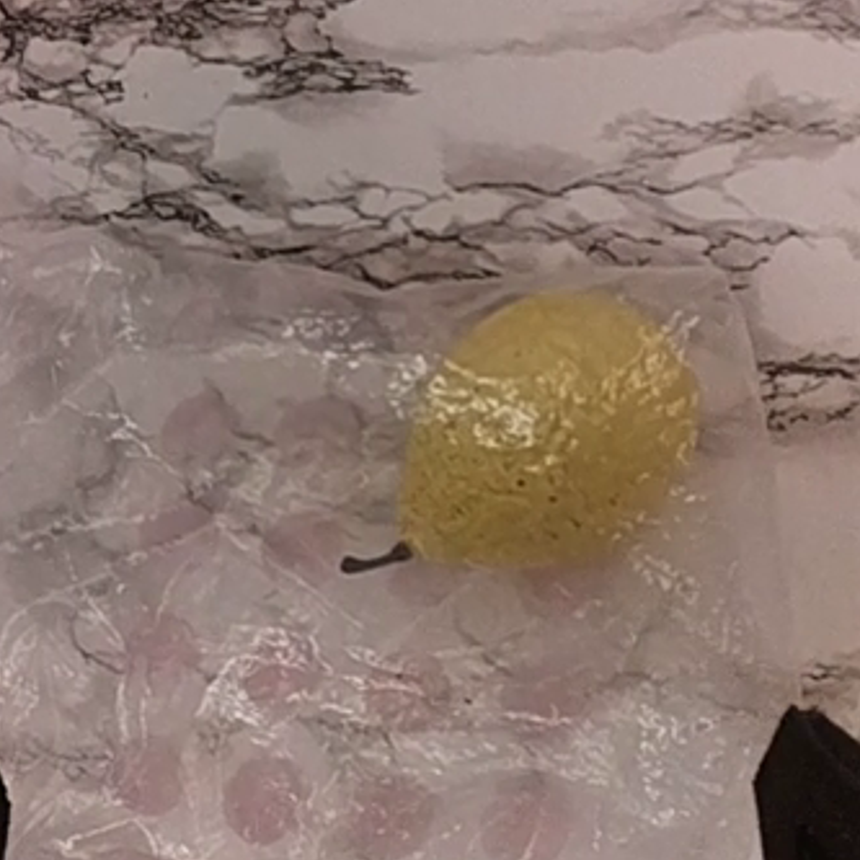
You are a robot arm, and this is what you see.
the cream speckled pear near (559, 411) z-depth: 20.4 cm
the cream speckled pear near (559, 411) width: 6.6 cm
